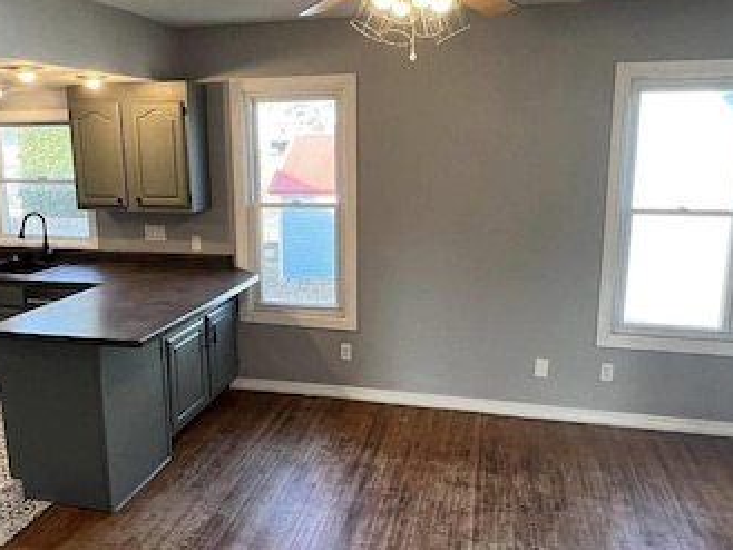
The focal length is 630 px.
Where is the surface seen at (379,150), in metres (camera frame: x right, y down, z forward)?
(0.07, -0.81, 4.08)

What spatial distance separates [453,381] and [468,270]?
0.78 meters

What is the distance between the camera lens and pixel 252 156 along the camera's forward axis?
4.29m

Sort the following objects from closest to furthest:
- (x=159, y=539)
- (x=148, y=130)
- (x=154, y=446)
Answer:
(x=159, y=539), (x=154, y=446), (x=148, y=130)

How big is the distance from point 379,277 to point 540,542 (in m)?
1.93

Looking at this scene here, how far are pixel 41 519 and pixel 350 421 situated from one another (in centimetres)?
190

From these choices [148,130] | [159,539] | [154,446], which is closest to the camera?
[159,539]

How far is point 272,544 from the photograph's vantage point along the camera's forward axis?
2.87 metres

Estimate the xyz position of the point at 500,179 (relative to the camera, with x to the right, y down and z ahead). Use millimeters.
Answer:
(822, -601, 3967)

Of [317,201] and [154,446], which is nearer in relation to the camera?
[154,446]

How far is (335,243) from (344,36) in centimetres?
135

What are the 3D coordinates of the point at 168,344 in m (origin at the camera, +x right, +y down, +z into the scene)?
(-1.13, 0.39, 3.48)

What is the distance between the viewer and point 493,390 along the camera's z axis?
4249mm

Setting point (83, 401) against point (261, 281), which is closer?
point (83, 401)

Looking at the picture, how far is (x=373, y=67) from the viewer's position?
398 centimetres

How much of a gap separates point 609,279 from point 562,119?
1.02 meters

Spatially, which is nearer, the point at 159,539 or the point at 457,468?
the point at 159,539

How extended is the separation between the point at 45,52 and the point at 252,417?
8.21 feet

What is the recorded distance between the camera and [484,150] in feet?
13.0

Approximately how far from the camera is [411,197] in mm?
4103

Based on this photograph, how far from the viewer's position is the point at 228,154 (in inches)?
168

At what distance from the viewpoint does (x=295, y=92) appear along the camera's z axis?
412 cm

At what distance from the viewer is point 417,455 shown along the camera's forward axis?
372cm
